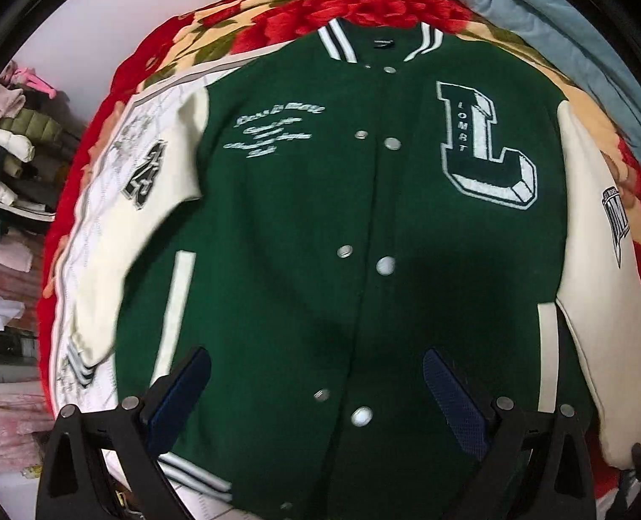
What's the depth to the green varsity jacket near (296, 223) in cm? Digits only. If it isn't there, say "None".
22.9
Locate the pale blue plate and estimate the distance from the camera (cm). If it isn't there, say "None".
None
